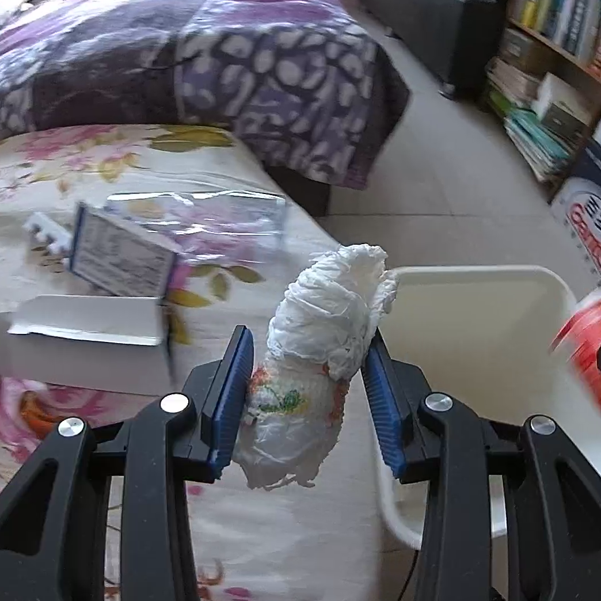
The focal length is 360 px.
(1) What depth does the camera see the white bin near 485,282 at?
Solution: 29.6 centimetres
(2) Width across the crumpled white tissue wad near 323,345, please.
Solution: 2.7 centimetres
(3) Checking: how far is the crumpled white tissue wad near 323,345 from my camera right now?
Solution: 9.8 centimetres
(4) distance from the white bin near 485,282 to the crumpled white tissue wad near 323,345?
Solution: 25.4 centimetres
